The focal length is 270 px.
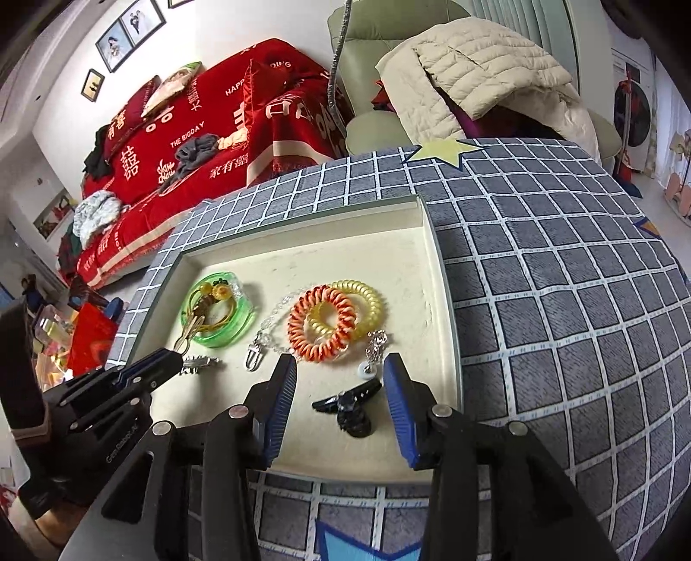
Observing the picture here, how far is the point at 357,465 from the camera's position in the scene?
5.21 inches

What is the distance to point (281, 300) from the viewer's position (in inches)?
8.99

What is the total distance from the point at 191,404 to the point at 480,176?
0.382 meters

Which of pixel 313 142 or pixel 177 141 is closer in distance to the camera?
pixel 313 142

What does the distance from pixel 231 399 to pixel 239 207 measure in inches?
12.24

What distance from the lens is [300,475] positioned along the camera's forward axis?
4.30 inches

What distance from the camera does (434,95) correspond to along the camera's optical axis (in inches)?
17.01

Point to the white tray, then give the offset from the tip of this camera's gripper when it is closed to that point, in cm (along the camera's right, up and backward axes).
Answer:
(447, 328), offset (6.3, 1.6, -1.8)

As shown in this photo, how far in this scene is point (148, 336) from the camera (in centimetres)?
23.5

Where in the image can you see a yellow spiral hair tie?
[372,310]

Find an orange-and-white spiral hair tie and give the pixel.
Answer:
(322, 330)

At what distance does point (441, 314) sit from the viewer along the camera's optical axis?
0.169 metres

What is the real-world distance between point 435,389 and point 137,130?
2203 millimetres

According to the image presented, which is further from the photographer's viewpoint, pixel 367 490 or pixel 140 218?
pixel 140 218

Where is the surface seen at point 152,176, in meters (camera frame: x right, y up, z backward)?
(-1.312, 0.836, -1.405)

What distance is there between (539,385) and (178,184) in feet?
4.629

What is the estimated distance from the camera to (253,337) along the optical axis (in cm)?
21.4

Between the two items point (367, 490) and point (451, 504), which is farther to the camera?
point (367, 490)

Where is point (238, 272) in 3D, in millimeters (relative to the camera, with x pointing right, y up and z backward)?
(-109, 24, -276)

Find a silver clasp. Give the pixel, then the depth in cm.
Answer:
(253, 356), 20.1 cm

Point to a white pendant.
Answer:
(374, 352)

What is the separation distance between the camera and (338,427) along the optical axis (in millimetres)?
150
